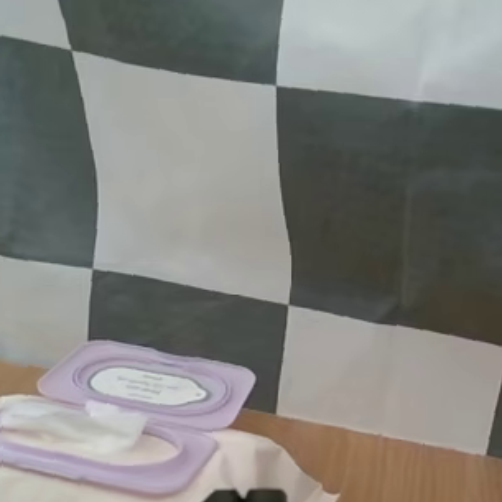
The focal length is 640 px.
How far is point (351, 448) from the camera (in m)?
0.450
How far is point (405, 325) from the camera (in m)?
0.438
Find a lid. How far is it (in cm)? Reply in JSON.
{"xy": [191, 392], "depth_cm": 35.9}
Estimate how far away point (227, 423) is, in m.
0.332
